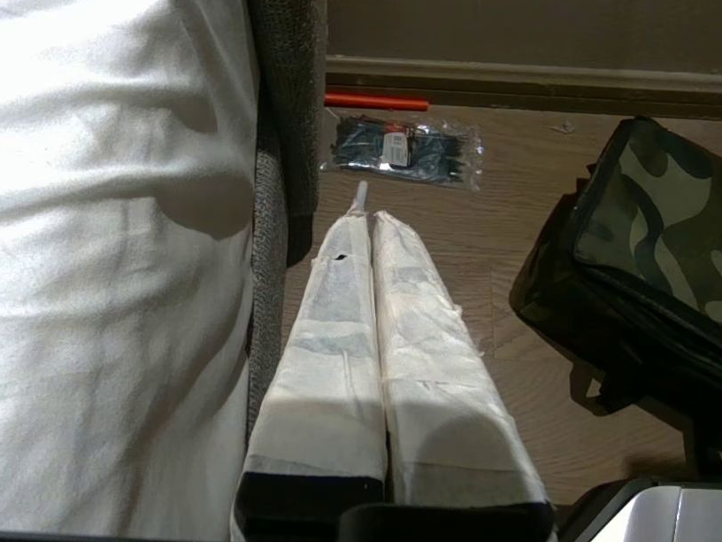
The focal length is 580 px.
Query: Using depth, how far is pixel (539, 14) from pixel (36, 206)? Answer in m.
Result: The distance is about 0.693 m.
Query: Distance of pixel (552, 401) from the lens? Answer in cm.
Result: It's about 71.2 cm away.
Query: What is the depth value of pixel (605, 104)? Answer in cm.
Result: Roughly 83.8 cm.
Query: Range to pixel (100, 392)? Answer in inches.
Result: About 6.2 in.
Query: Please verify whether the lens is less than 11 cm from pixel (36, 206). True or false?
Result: false
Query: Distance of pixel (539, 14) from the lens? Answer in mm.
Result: The camera is 705 mm from pixel (539, 14).
